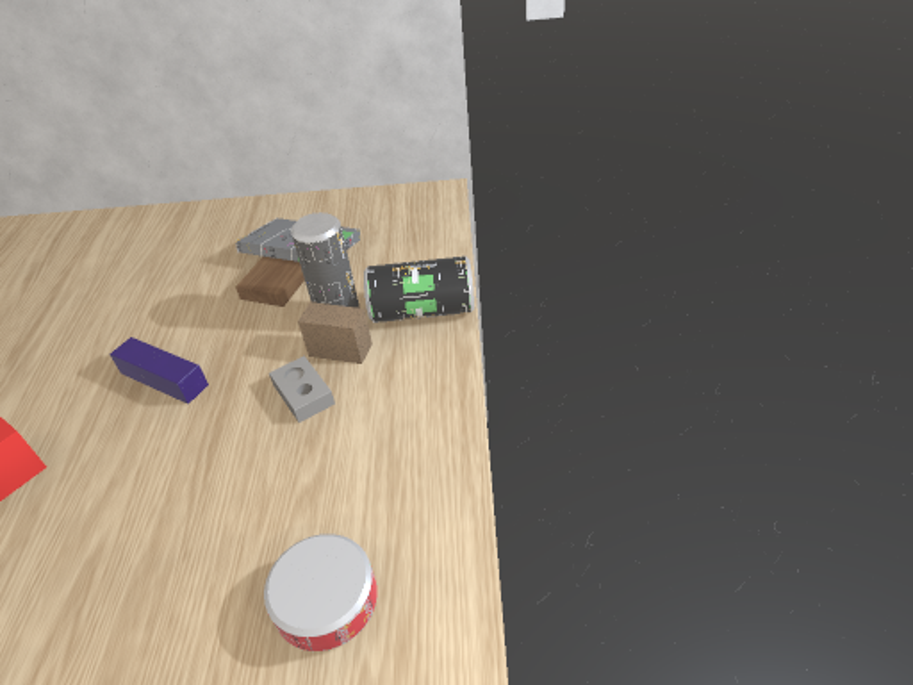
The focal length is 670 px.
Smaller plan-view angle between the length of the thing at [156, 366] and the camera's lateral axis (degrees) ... 29
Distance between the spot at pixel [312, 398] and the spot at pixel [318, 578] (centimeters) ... 20.9
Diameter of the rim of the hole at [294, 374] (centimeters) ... 2.1
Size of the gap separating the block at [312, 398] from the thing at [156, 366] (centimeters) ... 7.3
